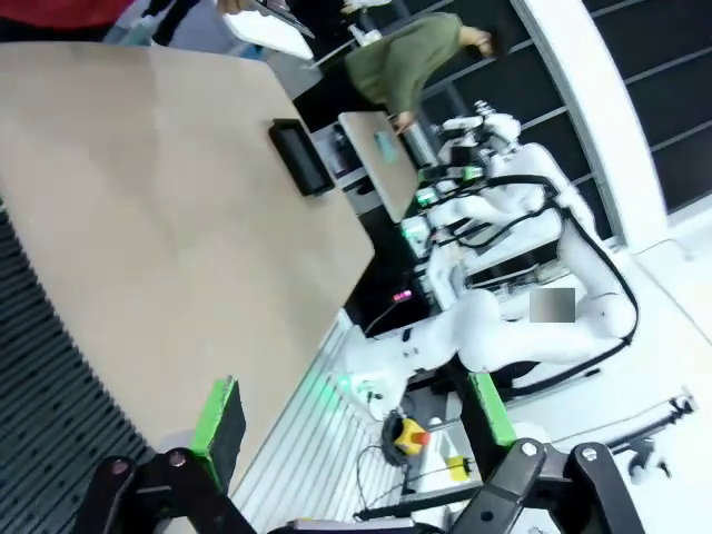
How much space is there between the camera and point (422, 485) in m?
1.004

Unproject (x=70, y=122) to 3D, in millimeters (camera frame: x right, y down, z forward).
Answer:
(-328, -173, 360)

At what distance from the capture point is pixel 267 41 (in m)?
1.039

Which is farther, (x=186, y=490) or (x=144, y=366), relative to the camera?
(x=144, y=366)

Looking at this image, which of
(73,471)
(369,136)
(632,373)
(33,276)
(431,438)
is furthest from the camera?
(632,373)

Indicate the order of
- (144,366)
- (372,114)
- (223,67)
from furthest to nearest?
1. (372,114)
2. (223,67)
3. (144,366)

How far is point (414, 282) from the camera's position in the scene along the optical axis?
2047 mm

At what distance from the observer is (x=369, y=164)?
1849 mm

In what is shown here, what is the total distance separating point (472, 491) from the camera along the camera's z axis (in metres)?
0.631

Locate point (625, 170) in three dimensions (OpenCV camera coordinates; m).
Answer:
(3.142, -1.189, 3.842)

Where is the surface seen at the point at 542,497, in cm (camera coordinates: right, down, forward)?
(5.2, 6.3, 9.2)

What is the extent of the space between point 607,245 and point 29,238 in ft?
17.849

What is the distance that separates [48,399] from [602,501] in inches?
13.52

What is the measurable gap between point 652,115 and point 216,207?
5.130 m

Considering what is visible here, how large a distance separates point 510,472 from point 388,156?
231.8 centimetres

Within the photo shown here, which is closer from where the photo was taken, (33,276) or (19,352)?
(19,352)

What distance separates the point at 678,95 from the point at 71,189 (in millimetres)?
5572

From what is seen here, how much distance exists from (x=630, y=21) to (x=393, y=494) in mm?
5186

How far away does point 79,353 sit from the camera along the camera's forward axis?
0.280 m

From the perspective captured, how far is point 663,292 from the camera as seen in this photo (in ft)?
10.550

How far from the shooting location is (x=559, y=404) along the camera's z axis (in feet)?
9.556

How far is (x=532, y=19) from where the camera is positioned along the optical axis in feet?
11.519
